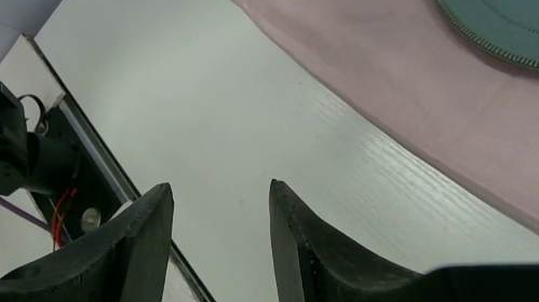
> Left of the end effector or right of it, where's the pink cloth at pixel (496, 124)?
right
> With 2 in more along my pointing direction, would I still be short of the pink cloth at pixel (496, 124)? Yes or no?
yes
